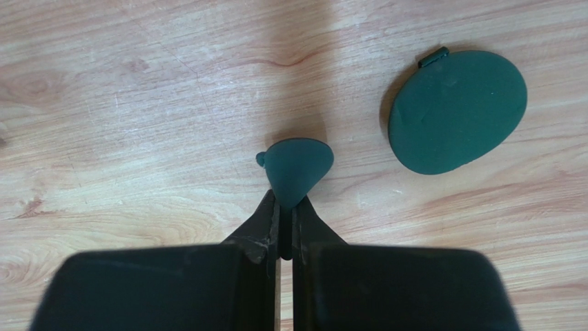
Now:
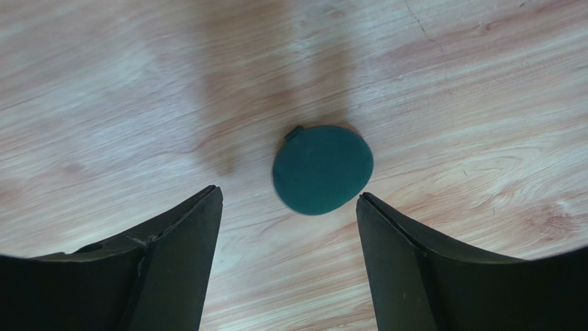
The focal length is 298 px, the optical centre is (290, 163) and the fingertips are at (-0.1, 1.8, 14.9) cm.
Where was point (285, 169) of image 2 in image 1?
[412, 104]
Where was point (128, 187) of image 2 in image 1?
[197, 104]
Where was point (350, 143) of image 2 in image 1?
[508, 80]
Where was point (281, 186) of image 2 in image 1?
[402, 127]
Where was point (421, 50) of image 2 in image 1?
out of view
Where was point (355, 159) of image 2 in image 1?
[507, 103]
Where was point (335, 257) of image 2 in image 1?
[416, 235]
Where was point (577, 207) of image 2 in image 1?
out of view
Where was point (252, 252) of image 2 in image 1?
[324, 213]
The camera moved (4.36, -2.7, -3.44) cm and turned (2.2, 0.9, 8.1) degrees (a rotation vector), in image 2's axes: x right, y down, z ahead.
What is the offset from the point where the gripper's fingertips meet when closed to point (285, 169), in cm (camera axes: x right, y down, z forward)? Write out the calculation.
Same point in image 1: (412, 104)
Lens distortion: small
Corrected for the turn = (412, 104) rotated by (-2.2, -0.9, -8.1) degrees = (397, 100)
Shift in x = 397 − 285 = 112 px
Pixels from centre = 397 − 290 = 107 px
Depth = (focal length × move right − pixels from centre × move ahead) / shift = (298 × 4.36 − 107 × (-3.44)) / 112 = (1299.28 − (-368.08)) / 112 = 1667.36 / 112 = 14.9 cm
Right of the camera = (x − centre x) × depth / focal length = (285 − 290) × 14.9 / 298 = -0.2 cm
Down from the camera = (y − centre y) × depth / focal length = (169 − 163) × 14.9 / 298 = 0.3 cm
Offset = (right, down, depth) − fingertips = (-0.2, 0.3, 14.9) − (-0.1, 1.8, 14.9) = (-0.1, -1.5, 0.0) cm
Between the fingers? maybe
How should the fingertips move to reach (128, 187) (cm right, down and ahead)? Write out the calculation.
Same point in image 1: (197, 104)
Lens distortion: small
Corrected for the turn = (197, 104) rotated by (-2.2, -0.9, -8.1) degrees = (186, 129)
Shift in x = 186 − 128 = 58 px
Pixels from centre = 186 − 290 = -104 px
Depth = (focal length × move right − pixels from centre × move ahead) / shift = (298 × 4.36 − (-104) × (-3.44)) / 58 = (1299.28 − 357.76) / 58 = 941.52 / 58 = 16.2 cm
Right of the camera = (x − centre x) × depth / focal length = (128 − 290) × 16.2 / 298 = -8.8 cm
Down from the camera = (y − centre y) × depth / focal length = (187 − 163) × 16.2 / 298 = 1.3 cm
Offset = (right, down, depth) − fingertips = (-8.8, 1.3, 16.2) − (-0.1, 1.8, 14.9) = (-8.7, -0.5, 1.3) cm
Between the fingers? no
